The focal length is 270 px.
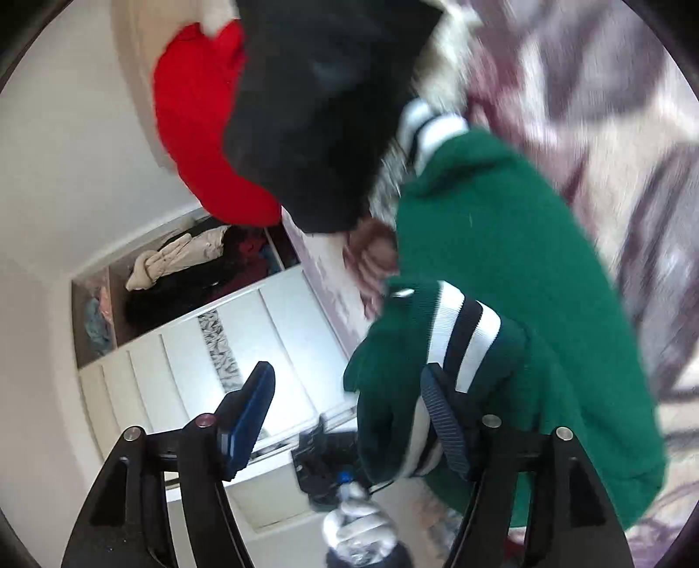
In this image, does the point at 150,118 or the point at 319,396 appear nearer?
the point at 150,118

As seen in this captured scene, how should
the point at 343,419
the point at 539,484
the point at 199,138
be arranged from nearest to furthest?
1. the point at 539,484
2. the point at 199,138
3. the point at 343,419

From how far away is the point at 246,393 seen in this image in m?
0.087

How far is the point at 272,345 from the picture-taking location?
148.3cm

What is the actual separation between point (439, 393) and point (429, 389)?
0.012 meters

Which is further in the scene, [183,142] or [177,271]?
[177,271]

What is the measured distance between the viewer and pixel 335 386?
1.422 meters

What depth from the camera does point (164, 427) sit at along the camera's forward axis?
113.9 centimetres

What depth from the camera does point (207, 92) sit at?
64.4 cm

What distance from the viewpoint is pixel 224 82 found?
0.619 m

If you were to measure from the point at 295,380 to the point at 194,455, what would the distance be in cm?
144.7

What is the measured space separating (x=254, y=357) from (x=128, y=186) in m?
1.244

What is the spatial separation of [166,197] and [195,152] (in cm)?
70.0

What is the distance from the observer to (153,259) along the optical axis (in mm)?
1525

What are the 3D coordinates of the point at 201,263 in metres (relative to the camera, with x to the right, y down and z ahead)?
(-1.077, -0.236, 1.770)

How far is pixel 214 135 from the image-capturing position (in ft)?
2.298

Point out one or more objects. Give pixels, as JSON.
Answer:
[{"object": "striped cuff", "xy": [462, 335]}, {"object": "white wardrobe", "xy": [205, 351]}]

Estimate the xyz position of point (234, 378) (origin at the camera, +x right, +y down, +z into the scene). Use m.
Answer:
(-0.629, 0.463, 1.359)
